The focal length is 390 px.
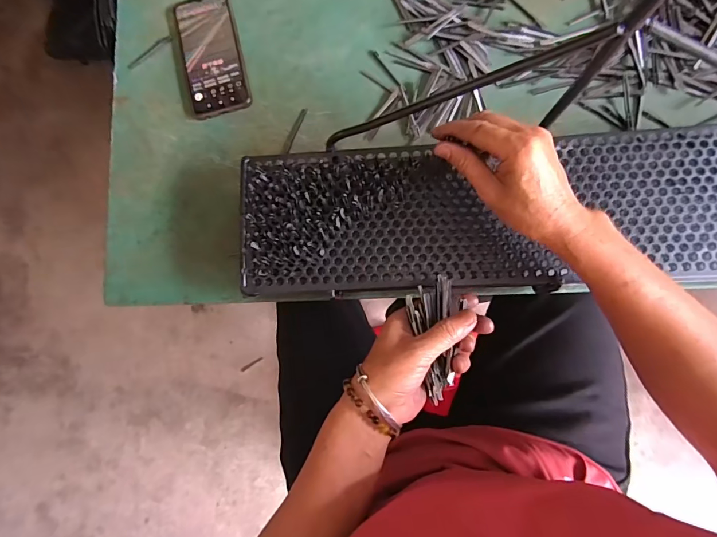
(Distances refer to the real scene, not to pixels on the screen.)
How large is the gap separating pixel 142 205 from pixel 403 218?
1.069ft

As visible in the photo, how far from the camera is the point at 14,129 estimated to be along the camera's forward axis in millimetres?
1279

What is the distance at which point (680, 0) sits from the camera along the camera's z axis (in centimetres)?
43.5

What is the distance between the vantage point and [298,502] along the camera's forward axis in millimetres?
314

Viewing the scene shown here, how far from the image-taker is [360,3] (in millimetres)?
488

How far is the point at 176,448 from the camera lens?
109.9cm

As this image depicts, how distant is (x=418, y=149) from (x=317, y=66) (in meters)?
0.198

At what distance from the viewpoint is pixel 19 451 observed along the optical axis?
1199 millimetres

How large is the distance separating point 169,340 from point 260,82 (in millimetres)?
890

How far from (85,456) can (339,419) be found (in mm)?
1205

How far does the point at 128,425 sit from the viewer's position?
3.730ft

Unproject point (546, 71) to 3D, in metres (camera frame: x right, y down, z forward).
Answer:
(0.220, -0.231, 0.452)

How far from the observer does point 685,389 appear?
0.287 metres

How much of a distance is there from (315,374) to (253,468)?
2.164 feet

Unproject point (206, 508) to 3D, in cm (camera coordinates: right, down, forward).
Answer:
(-40.7, 64.2, 107.7)

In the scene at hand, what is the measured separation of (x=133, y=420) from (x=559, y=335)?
116.9cm

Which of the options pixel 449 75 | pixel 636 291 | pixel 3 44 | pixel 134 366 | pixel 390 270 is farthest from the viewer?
pixel 3 44

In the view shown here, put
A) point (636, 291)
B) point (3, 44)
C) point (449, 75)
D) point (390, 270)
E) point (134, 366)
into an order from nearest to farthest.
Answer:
point (636, 291), point (390, 270), point (449, 75), point (134, 366), point (3, 44)

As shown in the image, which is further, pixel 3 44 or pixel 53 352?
pixel 3 44

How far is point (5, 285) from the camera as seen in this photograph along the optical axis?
1.199 metres

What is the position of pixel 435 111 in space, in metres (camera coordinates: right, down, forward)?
(0.091, -0.186, 0.461)

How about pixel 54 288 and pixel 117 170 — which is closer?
pixel 117 170

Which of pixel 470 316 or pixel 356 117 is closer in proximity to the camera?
pixel 470 316
